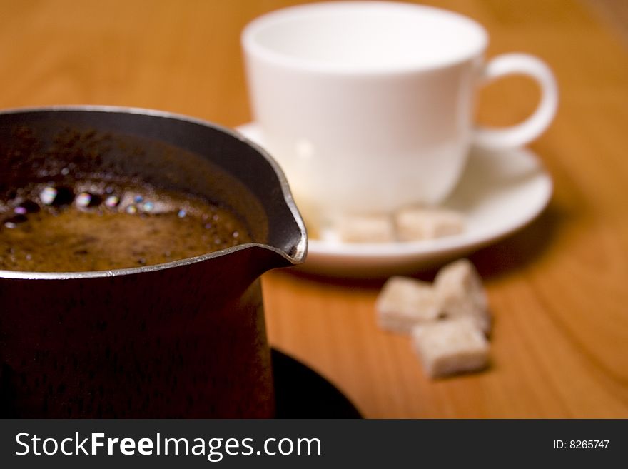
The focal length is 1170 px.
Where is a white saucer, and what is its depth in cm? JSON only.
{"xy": [476, 198], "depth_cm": 42.9}
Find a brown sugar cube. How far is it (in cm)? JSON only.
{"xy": [450, 347], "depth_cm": 34.6}
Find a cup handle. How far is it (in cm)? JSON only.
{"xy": [538, 114], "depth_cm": 43.3}
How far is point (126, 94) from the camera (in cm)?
52.9
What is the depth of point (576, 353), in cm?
35.6
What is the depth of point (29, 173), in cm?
29.6
